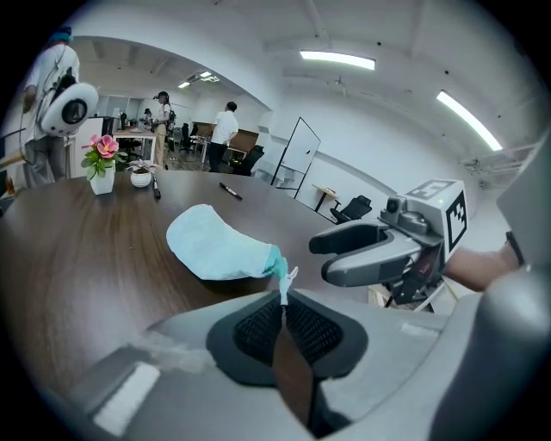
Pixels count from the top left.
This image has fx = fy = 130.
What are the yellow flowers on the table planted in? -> The flowers are pink, in a white pot.
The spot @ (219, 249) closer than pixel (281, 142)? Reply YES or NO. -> YES
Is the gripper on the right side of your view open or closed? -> Open
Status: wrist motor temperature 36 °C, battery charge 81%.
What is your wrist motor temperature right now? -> My wrist motor temperature is 36 °C.
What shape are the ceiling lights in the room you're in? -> Long, straight strips
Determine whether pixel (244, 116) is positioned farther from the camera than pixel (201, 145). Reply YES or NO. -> NO
